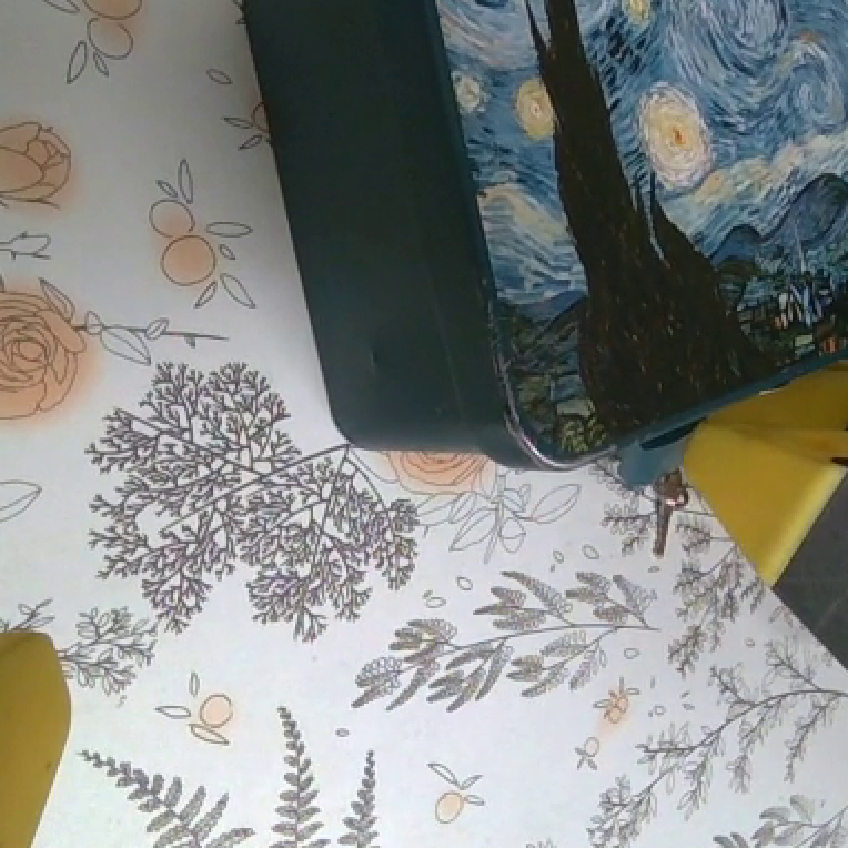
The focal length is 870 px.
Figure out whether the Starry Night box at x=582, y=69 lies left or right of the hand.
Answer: right
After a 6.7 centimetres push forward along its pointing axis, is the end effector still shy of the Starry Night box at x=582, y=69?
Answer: Yes
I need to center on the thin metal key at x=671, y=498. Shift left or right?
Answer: right
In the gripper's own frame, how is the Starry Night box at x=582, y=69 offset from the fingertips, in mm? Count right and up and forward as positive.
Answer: 19, 47, 111
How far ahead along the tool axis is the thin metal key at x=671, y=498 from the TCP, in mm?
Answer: 169
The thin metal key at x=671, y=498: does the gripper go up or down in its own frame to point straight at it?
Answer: down
